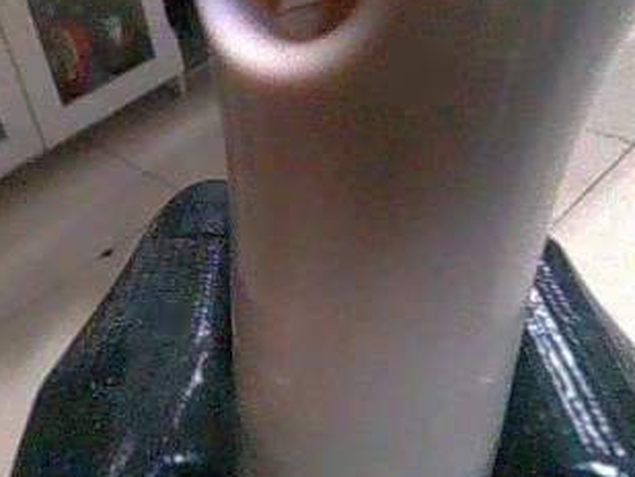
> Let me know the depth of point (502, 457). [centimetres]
6.7 cm.
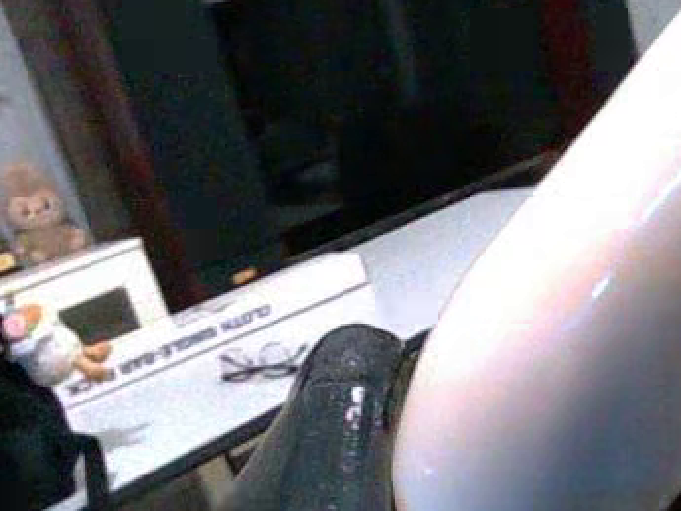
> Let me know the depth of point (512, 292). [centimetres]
6.1 cm.
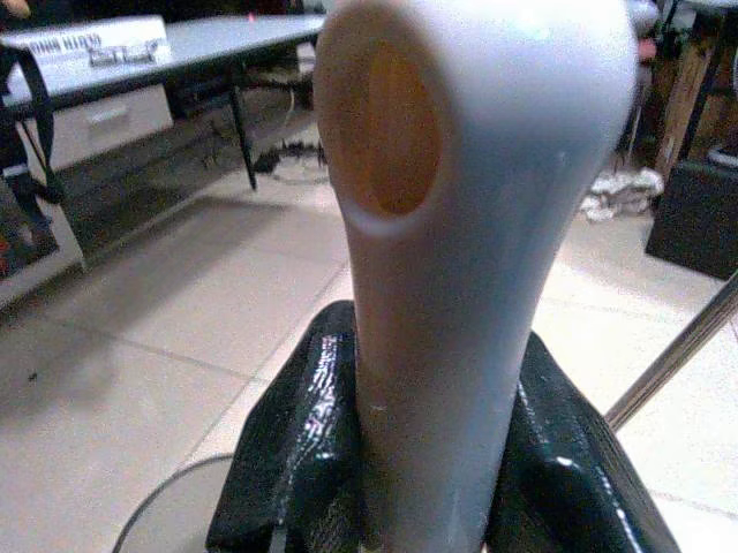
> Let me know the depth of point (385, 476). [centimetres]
6.2 cm.
